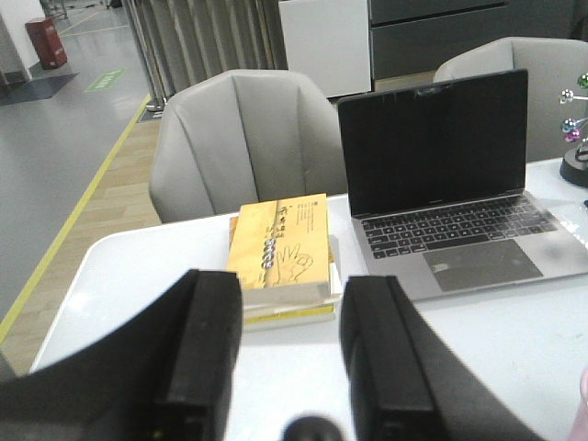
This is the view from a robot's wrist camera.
**Question:** Which is farther from the spot the photo was taken from, the point at x=353, y=210 or the point at x=495, y=285?
**Answer:** the point at x=353, y=210

**Question:** The point at x=245, y=352 vs the point at x=558, y=72: is the first one nearer the camera? Return a boolean.
**Answer:** true

**Question:** Between the point at x=279, y=406 and the point at x=412, y=220, which is further from where the shot was taken?
**Answer:** the point at x=412, y=220

